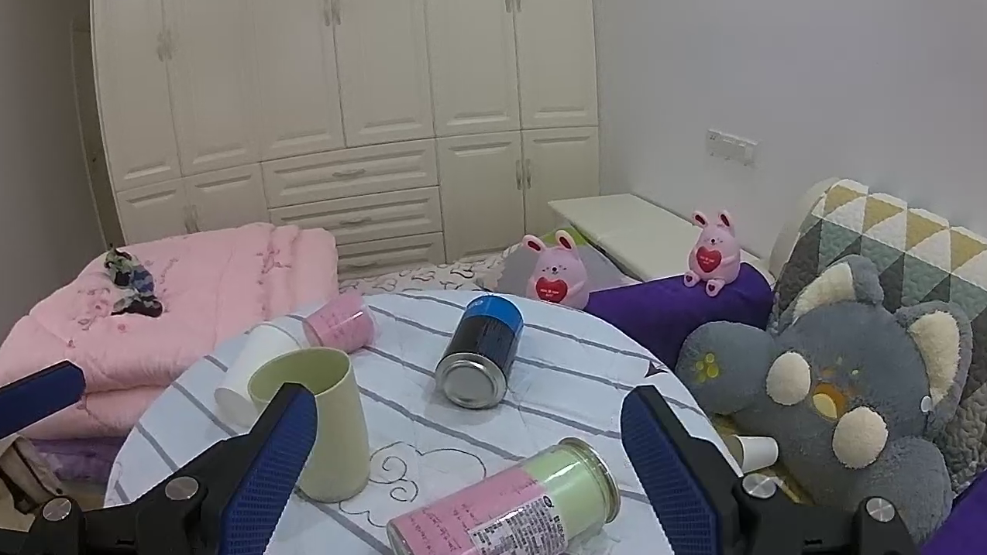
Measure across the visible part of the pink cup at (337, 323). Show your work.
Real span ≈ 6.1 cm
Edge pixels: (327, 302), (352, 352)
Span in the image = √((352 - 327)² + (352 - 302)²) = 56 px
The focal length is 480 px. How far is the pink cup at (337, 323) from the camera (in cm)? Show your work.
Distance = focal length × real span / span in the image = 480 × 6.1 / 56 = 52.3 cm
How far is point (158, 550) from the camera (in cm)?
5.5
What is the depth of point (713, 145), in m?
1.363
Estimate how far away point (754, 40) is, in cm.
105.8
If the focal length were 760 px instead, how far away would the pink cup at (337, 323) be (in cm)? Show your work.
Distance = focal length × real span / span in the image = 760 × 6.1 / 56 = 82.8 cm
